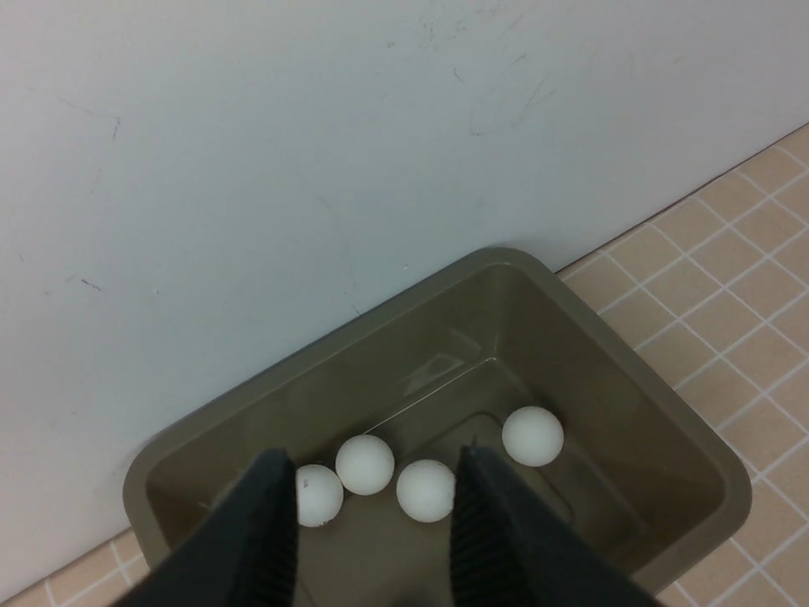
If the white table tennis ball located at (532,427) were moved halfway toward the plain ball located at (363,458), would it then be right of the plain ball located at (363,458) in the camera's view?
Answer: yes
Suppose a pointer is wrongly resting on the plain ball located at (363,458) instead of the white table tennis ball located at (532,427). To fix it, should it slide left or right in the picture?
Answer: right
